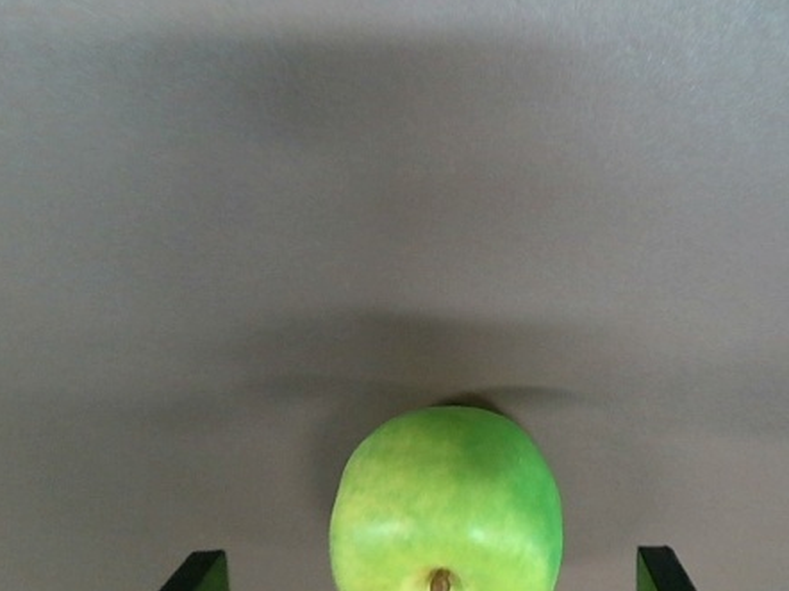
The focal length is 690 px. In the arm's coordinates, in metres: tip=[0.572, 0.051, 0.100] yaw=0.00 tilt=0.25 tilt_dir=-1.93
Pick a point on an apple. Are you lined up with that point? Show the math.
Apple: at (445, 531)
Spot straight below the gripper: (461, 423)
Offset right in the picture ≈ -0.002 m
Offset up in the picture ≈ -0.020 m
Picture right, in the arm's axes = (cos(yaw), sin(yaw)) = (cos(0.00), sin(0.00)) = (1.000, 0.000)
Picture up, in the arm's axes = (-sin(yaw), cos(yaw)) = (0.000, 1.000)
Move = offset right * picture right + offset up * picture up = -0.002 * (1.000, 0.000) + (-0.020) * (0.000, 1.000) = (-0.002, -0.020) m
New position = tip + move = (0.572, 0.051) + (-0.002, -0.020) = (0.570, 0.031) m
Distance to move = sqrt((-0.002)^2 + (-0.020)^2) = 0.02010 m
Lined up (within 0.02 m)? 0.02010 >= 0.02, so no
